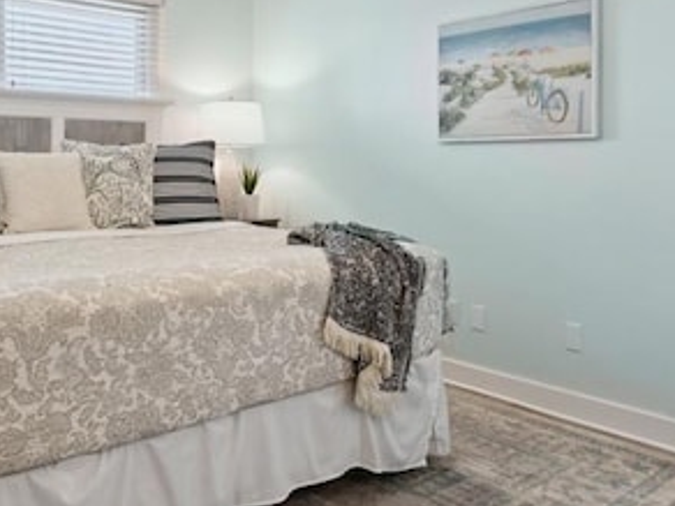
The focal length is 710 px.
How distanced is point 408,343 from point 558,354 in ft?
3.75

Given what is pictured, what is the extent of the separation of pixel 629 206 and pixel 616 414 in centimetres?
85

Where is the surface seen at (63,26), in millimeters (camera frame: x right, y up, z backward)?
(-1514, 1249, -3682)

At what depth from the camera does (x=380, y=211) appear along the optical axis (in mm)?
3928

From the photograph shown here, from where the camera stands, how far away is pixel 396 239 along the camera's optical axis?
254 centimetres

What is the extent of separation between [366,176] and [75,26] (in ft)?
6.03

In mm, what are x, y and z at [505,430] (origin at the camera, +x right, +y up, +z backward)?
(672, -709, -3043)

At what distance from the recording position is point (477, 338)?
3.56m

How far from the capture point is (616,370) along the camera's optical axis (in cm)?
307

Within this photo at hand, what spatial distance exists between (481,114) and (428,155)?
15.5 inches

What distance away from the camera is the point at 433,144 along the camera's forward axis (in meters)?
3.63

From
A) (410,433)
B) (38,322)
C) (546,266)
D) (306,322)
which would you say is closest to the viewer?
(38,322)

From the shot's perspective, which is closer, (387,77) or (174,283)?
(174,283)

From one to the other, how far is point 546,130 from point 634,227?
55cm

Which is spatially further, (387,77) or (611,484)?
(387,77)

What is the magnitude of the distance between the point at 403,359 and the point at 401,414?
0.24 meters

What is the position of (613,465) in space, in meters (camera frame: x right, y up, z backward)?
(0.99, -0.75, -2.75)

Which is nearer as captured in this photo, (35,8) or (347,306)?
(347,306)

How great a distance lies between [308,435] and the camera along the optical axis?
227 cm

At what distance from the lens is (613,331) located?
3.07 meters

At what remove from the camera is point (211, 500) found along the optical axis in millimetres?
2020

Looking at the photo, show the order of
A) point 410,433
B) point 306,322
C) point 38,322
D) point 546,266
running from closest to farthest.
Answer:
point 38,322
point 306,322
point 410,433
point 546,266

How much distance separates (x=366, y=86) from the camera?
3924 mm
